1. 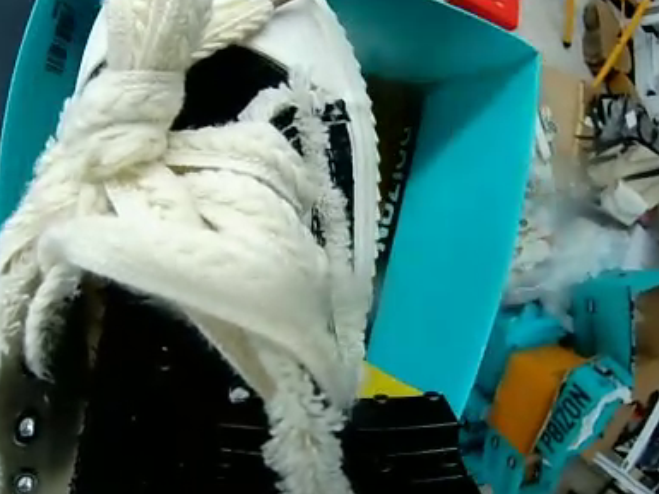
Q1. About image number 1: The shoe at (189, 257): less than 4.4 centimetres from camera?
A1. No

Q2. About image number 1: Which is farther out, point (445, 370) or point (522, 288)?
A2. Point (522, 288)

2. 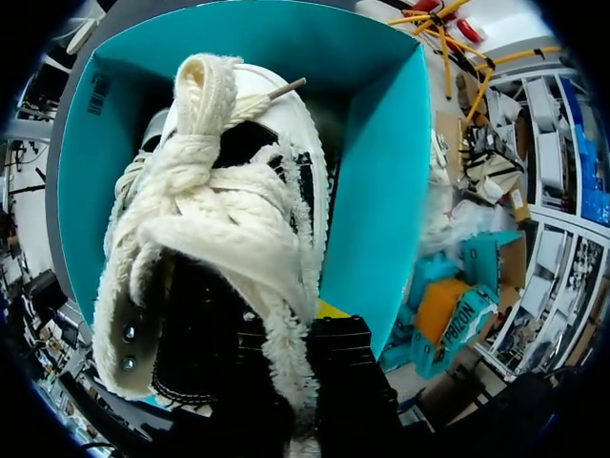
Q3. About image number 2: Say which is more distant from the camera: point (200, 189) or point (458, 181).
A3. Point (458, 181)

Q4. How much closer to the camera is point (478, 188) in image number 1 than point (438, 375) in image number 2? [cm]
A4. 74.9 centimetres

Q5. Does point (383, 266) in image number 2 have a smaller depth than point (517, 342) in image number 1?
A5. Yes

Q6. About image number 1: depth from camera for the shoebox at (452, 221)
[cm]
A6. Approx. 24.3 centimetres

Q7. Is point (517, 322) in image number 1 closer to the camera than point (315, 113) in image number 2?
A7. No

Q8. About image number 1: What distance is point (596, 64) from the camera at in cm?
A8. Approx. 122.0 centimetres

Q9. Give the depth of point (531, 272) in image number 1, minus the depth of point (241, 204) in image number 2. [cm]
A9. 114.9 centimetres

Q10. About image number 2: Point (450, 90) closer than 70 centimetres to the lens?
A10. No

